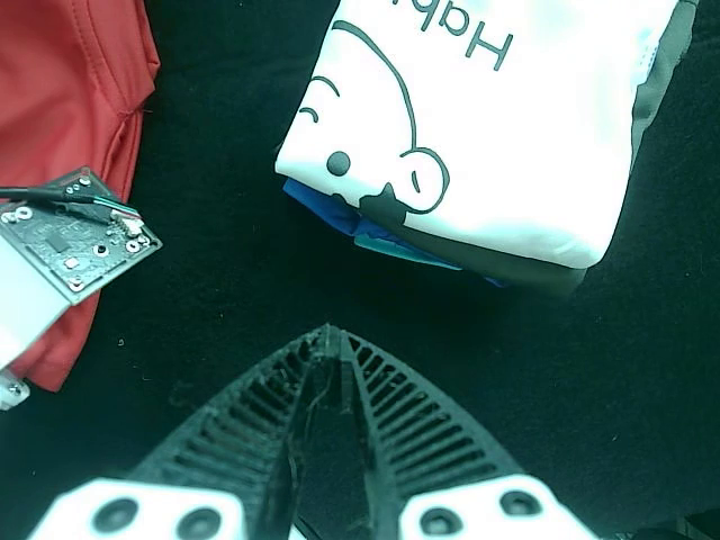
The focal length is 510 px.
Query: Give me the depth of the spot at (429, 228). Report lengths in centimetres. Tell me briefly.
Result: The camera is 22.7cm from the spot at (429, 228).
Query: how far the spot at (429, 228) from the spot at (127, 29)
Report lengths in centimetres. Tell me briefly.
Result: 17.3cm
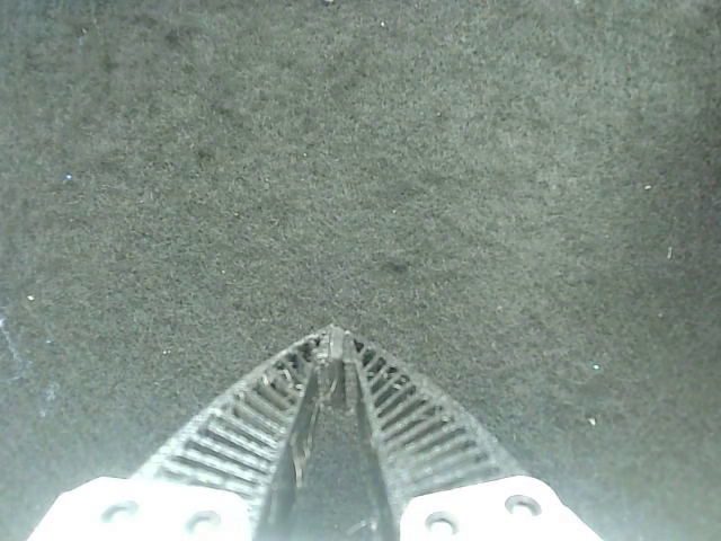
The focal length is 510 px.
Query: Give me the depth of the spot at (287, 420). Report lengths in centimetres. Tell me briefly.
Result: The camera is 9.8cm from the spot at (287, 420).
Query: how far the spot at (151, 434) from the spot at (450, 27)
Report lengths in centimetres. Tell me briefly.
Result: 15.6cm
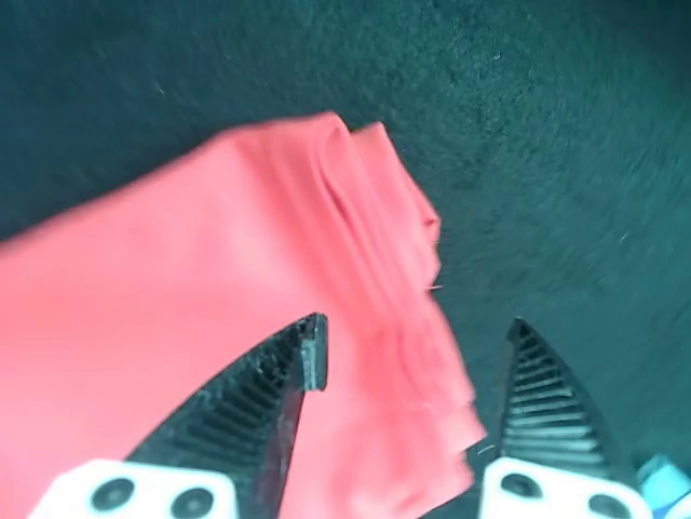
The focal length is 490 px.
Query: Give me the depth of the spot at (557, 332). Report lengths in centimetres. Tell me briefly.
Result: The camera is 20.9cm from the spot at (557, 332).
Query: how far the spot at (353, 27) from the spot at (468, 106)
Report lengths in centimetres. Tell me briefly.
Result: 5.2cm
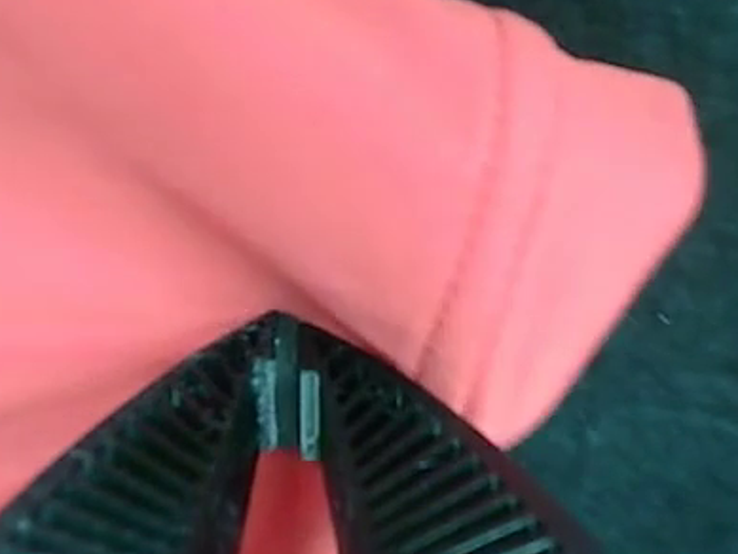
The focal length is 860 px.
Query: Give me the depth of the spot at (554, 6). Report lengths in centimetres. Tell me briefly.
Result: The camera is 11.8cm from the spot at (554, 6).
Query: how far the spot at (310, 300) from the spot at (554, 6)
Report lengths in centimetres. Tell me briefly.
Result: 5.5cm
